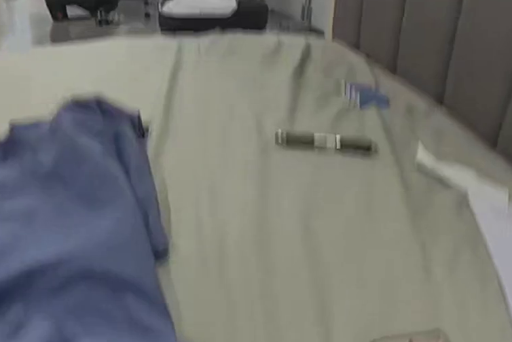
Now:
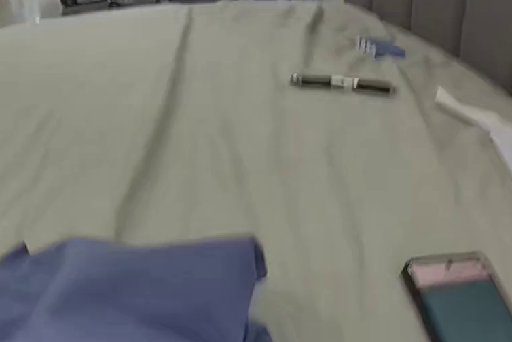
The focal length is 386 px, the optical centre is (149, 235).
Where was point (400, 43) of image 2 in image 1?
[384, 90]
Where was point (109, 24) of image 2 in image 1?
[98, 59]
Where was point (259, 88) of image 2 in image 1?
[243, 147]
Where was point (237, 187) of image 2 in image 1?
[216, 265]
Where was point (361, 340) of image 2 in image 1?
out of view
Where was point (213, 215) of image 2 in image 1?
[192, 295]
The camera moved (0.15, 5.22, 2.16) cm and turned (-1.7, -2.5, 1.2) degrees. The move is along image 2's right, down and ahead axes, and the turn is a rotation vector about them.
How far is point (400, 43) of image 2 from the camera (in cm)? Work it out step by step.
Same point in image 1: (384, 90)
Lens distortion: too large to triangulate
Estimated depth ≈ 57.7 cm
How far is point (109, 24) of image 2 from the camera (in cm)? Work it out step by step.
Same point in image 1: (98, 59)
Lens distortion: too large to triangulate
Estimated depth ≈ 74.5 cm
